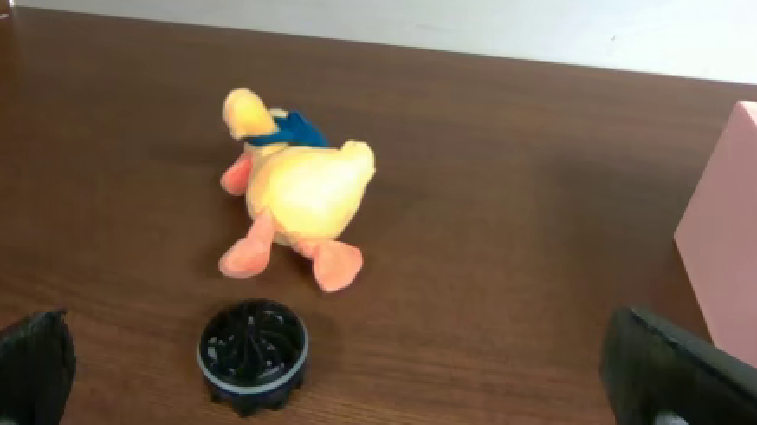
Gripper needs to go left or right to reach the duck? Left
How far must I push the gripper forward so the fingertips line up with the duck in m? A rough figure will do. 0.21 m
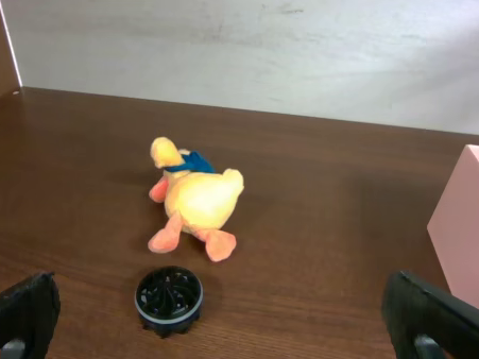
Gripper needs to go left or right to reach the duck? Left
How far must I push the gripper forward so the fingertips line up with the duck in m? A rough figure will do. 0.21 m
